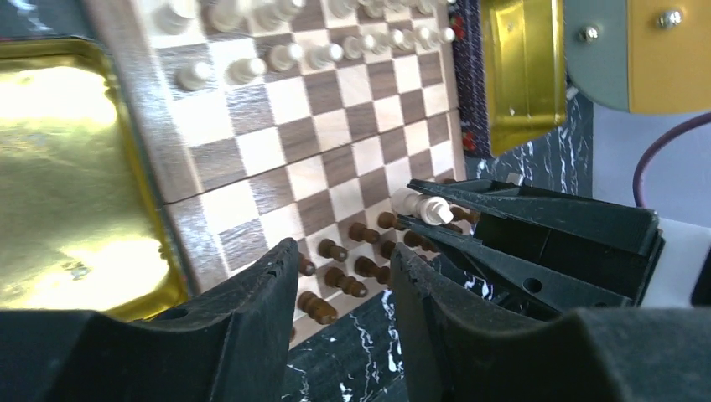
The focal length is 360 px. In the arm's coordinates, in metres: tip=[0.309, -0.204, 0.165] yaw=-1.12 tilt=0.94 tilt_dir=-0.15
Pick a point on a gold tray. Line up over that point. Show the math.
Gold tray: pixel (87, 257)
Spot straight below the gripper: (234, 208)
Error right in the image: about -0.085 m
Error up in the image: about -0.026 m
Image right, in the arm's axes = (cos(yaw), sin(yaw)) = (cos(-1.12), sin(-1.12)) = (0.436, -0.900)
Image up, in the arm's axes = (-sin(yaw), cos(yaw)) = (0.900, 0.436)
Move = error right * image right + error up * image up = -0.085 * (0.436, -0.900) + (-0.026) * (0.900, 0.436) = (-0.060, 0.065) m
Target = tip + move = (0.309, -0.204) + (-0.060, 0.065) = (0.249, -0.139) m
Length of the move = sqrt((-0.060)^2 + 0.065^2) = 0.088 m
Lined up to begin with (within 0.02 m)? 0.088 >= 0.02, so no
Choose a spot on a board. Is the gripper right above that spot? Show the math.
Board: pixel (307, 141)
Spot straight below the gripper: (234, 208)
Error right in the image: about 0.058 m
Error up in the image: about 0.045 m
Image right, in the arm's axes = (cos(yaw), sin(yaw)) = (cos(-1.12), sin(-1.12)) = (0.436, -0.900)
Image up, in the arm's axes = (-sin(yaw), cos(yaw)) = (0.900, 0.436)
Move = error right * image right + error up * image up = 0.058 * (0.436, -0.900) + 0.045 * (0.900, 0.436) = (0.066, -0.033) m
Target = tip + move = (0.309, -0.204) + (0.066, -0.033) = (0.375, -0.237) m
Length of the move = sqrt(0.066^2 + (-0.033)^2) = 0.074 m
Lined up (within 0.02 m)? 0.074 >= 0.02, so no
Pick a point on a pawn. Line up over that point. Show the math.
Pawn: pixel (336, 280)
Spot straight below the gripper: (234, 208)
Error right in the image: about 0.077 m
Error up in the image: about -0.064 m
Image right, in the arm's axes = (cos(yaw), sin(yaw)) = (cos(-1.12), sin(-1.12)) = (0.436, -0.900)
Image up, in the arm's axes = (-sin(yaw), cos(yaw)) = (0.900, 0.436)
Move = error right * image right + error up * image up = 0.077 * (0.436, -0.900) + (-0.064) * (0.900, 0.436) = (-0.024, -0.097) m
Target = tip + move = (0.309, -0.204) + (-0.024, -0.097) = (0.285, -0.301) m
Length of the move = sqrt((-0.024)^2 + (-0.097)^2) = 0.100 m
Lined up to begin with (within 0.02 m)? 0.100 >= 0.02, so no
